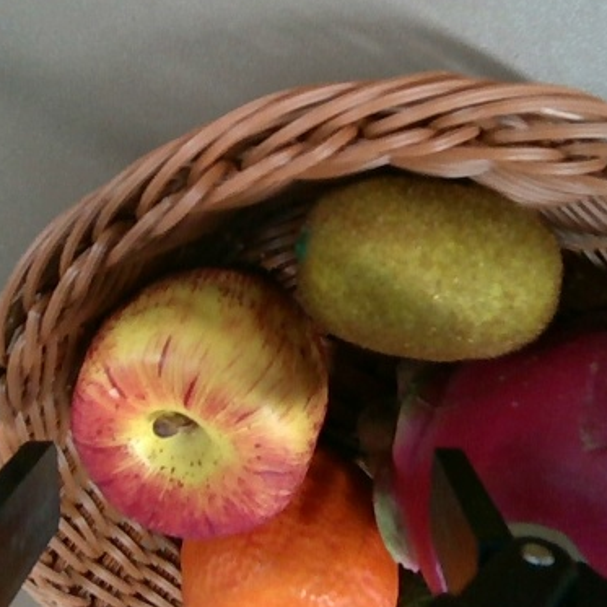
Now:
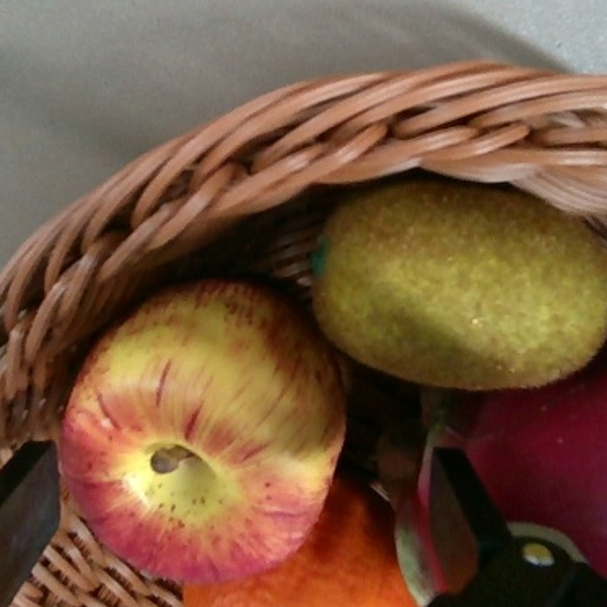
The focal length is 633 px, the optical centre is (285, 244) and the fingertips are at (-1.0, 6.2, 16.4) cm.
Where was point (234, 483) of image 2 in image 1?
[228, 445]
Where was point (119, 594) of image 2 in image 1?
[121, 562]
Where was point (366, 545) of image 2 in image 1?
[348, 510]
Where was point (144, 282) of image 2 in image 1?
[145, 269]
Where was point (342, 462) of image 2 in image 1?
[325, 432]
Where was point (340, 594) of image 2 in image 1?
[324, 551]
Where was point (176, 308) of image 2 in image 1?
[174, 292]
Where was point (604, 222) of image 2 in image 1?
[556, 213]
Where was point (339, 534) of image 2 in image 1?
[323, 499]
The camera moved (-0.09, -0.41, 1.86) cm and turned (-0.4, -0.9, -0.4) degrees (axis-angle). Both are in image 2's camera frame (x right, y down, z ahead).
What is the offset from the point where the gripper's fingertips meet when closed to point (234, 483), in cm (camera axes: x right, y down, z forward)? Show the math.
In image 1: (228, 445)
Lens distortion: small
With the camera's turn undone = (228, 445) rotated by (0.4, 0.9, 0.4) degrees = (237, 440)
Disparity in y = 440 - 483 = -43 px
Pixels from centre = 440 - 244 = 196 px
Depth = (focal length * move down - pixels from centre * move ahead) / disparity = (633 * (-0.41) - 196 * 1.86) / (-43) = (-259.53 - 364.56) / (-43) = -624.09 / (-43) = 14.5 cm
Right of the camera = (x - centre x) * depth / focal length = (234 - 285) * 14.5 / 633 = -1.2 cm
Down from the camera = (y - centre y) * depth / focal length = (483 - 244) * 14.5 / 633 = 5.5 cm
From the fingertips = (right, down, depth) - fingertips = (-1.2, 5.5, 14.5) - (-1.0, 6.2, 16.4) = (-0.2, -0.7, -1.9) cm
Between the fingers? yes
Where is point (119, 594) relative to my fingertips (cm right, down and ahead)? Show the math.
In image 1: (121, 562)
Lens distortion: small
With the camera's turn undone = (121, 562) rotated by (0.4, 0.9, 0.4) degrees = (130, 554)
Disparity in y = 554 - 594 = -40 px
Pixels from centre = 554 - 244 = 310 px
Depth = (focal length * move down - pixels from centre * move ahead) / disparity = (633 * (-0.41) - 310 * 1.86) / (-40) = (-259.53 - 576.6) / (-40) = -836.13 / (-40) = 20.9 cm
Right of the camera = (x - centre x) * depth / focal length = (119 - 285) * 20.9 / 633 = -5.5 cm
Down from the camera = (y - centre y) * depth / focal length = (594 - 244) * 20.9 / 633 = 11.6 cm
From the fingertips = (right, down, depth) - fingertips = (-5.5, 11.6, 20.9) - (-1.0, 6.2, 16.4) = (-4.5, 5.4, 4.5) cm
Between the fingers? no
